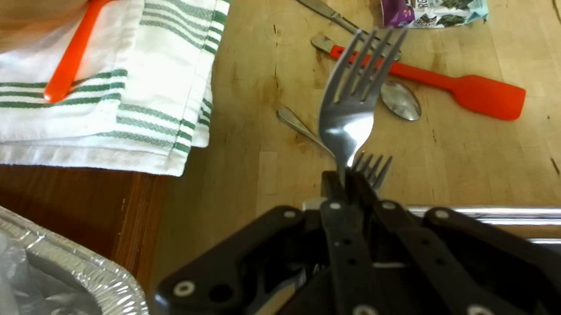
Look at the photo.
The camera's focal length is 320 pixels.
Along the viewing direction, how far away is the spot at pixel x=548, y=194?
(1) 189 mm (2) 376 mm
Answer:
(2)
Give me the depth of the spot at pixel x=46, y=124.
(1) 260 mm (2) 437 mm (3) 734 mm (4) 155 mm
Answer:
(1)
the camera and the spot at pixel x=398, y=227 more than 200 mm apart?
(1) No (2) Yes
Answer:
(1)
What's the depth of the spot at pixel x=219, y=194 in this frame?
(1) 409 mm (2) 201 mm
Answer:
(1)
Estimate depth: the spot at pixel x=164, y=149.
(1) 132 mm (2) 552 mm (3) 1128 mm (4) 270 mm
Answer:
(4)
